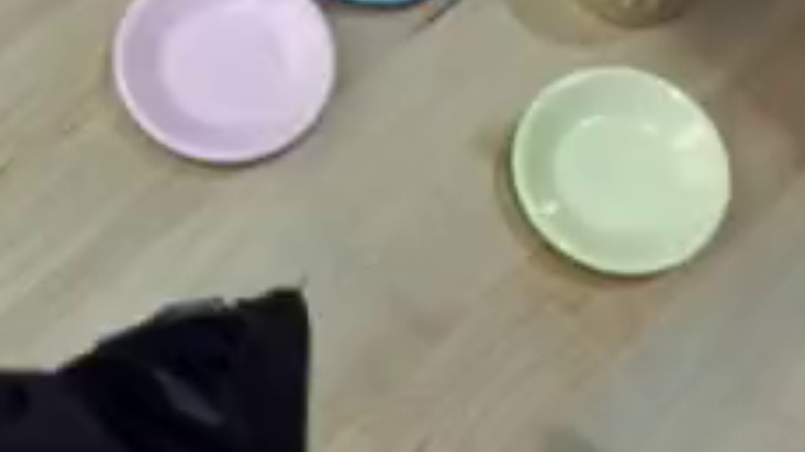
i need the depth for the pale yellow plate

46.6 centimetres

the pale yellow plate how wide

8.1 centimetres

